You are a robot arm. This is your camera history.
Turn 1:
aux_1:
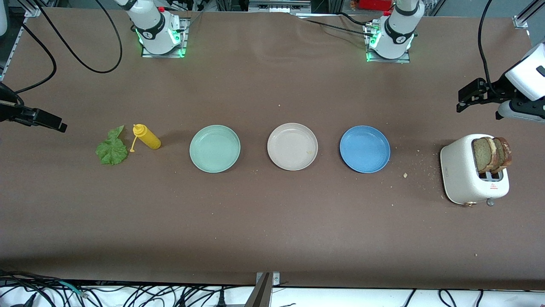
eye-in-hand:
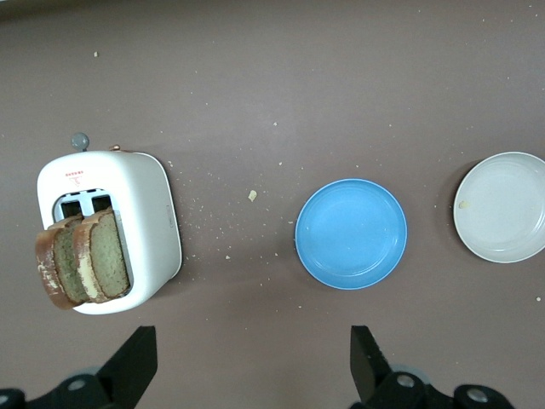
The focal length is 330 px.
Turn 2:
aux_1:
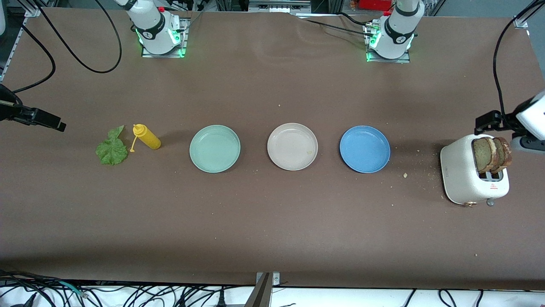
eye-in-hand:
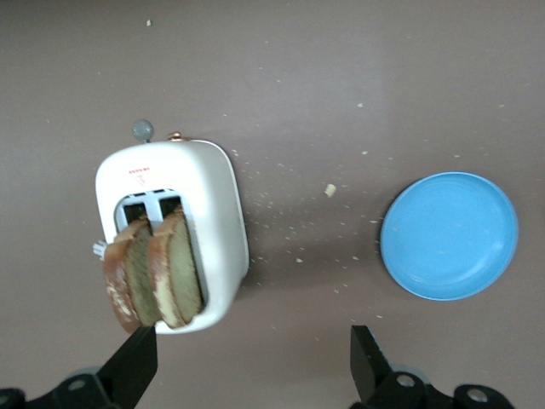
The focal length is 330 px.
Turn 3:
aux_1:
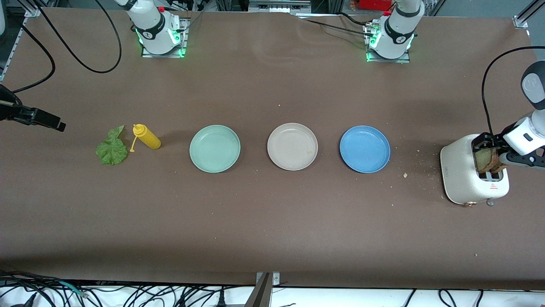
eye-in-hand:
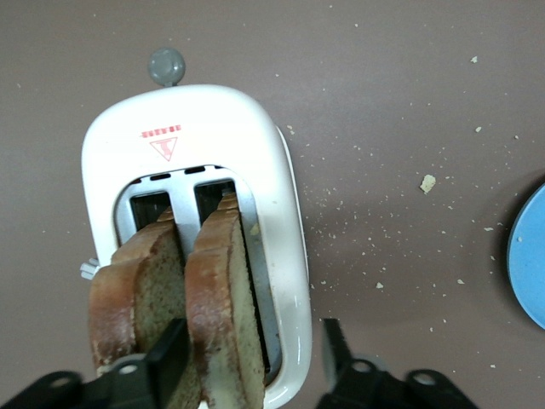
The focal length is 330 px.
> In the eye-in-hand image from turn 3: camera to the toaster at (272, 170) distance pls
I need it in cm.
20.0
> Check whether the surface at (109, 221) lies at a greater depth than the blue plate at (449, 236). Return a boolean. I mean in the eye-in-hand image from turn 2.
false
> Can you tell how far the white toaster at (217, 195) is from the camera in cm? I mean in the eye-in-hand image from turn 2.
38.3
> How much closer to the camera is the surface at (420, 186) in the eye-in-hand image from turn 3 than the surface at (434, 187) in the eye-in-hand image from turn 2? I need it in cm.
14.2
